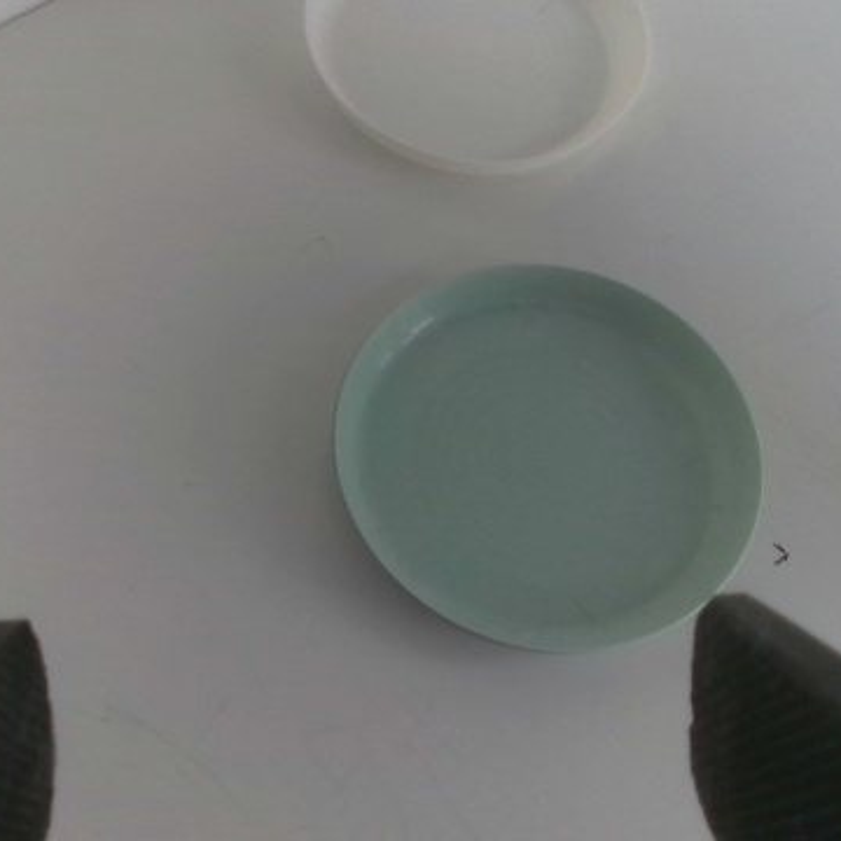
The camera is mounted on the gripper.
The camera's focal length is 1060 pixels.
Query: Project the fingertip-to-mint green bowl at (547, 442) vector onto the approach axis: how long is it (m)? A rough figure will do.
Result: 0.35 m
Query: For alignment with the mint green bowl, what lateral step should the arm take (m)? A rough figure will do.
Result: right 0.09 m
